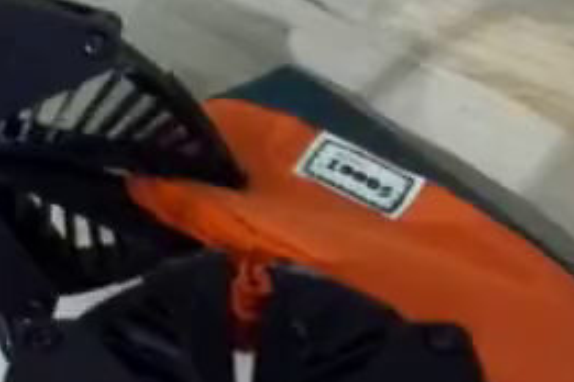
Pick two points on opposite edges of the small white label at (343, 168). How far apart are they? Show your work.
Real size ≈ 3.7 cm
Endpoints: (306, 150), (411, 201)
Apparent size = sqrt((411 - 306)^2 + (201 - 150)^2) = 117 px
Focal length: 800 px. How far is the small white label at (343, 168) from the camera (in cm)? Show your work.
Depth = focal length * real size / apparent size = 800 * 3.7 / 117 = 25.3 cm
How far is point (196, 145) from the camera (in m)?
0.234
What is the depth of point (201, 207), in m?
0.221
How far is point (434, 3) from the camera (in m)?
0.275
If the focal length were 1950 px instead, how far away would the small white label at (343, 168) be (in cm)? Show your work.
Depth = focal length * real size / apparent size = 1950 * 3.7 / 117 = 61.7 cm
